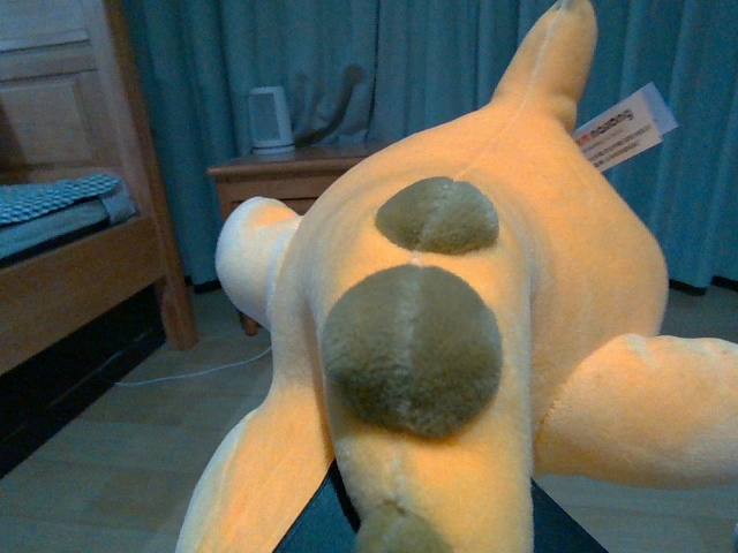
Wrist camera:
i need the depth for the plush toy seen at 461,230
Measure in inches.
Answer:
2.7 in.
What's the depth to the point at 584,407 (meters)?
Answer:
0.109 m.
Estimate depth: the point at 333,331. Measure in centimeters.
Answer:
6.3 cm.
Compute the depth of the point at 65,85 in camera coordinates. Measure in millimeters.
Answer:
1119 mm.
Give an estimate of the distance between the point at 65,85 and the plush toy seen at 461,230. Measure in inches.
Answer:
54.4 in.
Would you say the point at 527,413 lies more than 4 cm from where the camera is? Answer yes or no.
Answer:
Yes.
